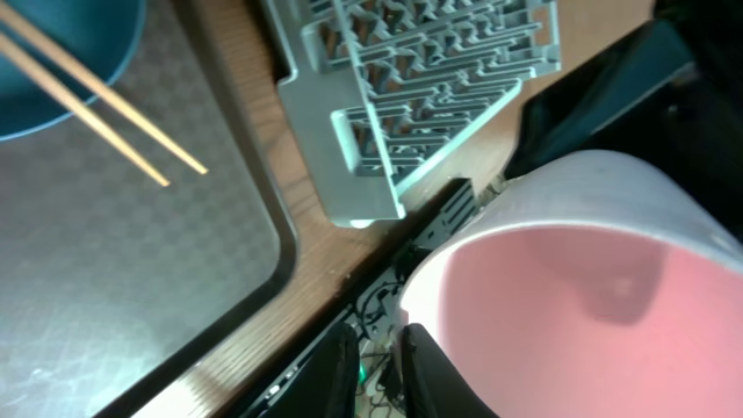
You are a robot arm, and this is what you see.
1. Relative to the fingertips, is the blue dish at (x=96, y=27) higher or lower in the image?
higher
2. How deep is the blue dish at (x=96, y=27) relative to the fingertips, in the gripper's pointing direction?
7.3 inches
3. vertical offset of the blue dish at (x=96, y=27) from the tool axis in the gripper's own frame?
up by 2.8 inches
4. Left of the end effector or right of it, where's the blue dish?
left
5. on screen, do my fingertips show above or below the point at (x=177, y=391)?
above
